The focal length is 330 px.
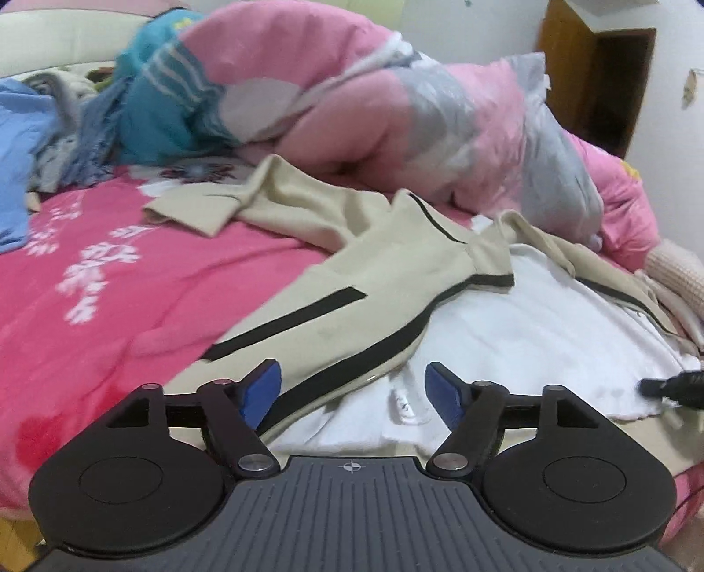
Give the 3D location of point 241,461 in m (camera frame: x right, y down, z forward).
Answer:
(-0.023, 0.036, 0.060)

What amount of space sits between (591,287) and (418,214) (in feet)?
1.087

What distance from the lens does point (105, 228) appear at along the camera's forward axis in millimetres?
294

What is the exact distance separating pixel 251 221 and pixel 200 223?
61mm

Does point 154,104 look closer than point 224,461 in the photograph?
No

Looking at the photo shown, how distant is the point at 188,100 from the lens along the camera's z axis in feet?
1.254

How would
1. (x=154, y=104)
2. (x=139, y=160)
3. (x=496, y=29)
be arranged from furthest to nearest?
(x=496, y=29)
(x=139, y=160)
(x=154, y=104)

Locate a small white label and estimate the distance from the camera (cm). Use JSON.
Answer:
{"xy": [406, 406], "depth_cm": 20.5}

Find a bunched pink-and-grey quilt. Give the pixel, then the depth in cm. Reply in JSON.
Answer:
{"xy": [418, 110], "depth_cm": 41.3}

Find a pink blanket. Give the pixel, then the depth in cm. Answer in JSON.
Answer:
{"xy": [110, 273], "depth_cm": 23.4}

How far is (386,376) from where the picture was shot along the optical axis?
0.733 feet

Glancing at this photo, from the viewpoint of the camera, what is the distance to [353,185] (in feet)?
1.807

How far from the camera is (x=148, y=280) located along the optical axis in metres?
0.241

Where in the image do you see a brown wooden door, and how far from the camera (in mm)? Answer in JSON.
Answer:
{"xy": [568, 66], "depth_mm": 1605}

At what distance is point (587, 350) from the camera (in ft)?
1.011

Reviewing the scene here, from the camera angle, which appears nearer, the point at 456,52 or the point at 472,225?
the point at 472,225

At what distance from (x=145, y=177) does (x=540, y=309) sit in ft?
1.980

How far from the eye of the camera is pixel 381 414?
0.649ft

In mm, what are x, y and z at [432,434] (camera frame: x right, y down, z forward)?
(50, 90, 190)

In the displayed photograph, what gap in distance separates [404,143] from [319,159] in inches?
5.17

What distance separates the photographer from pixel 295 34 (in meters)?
0.339

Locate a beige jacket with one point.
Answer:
(352, 281)
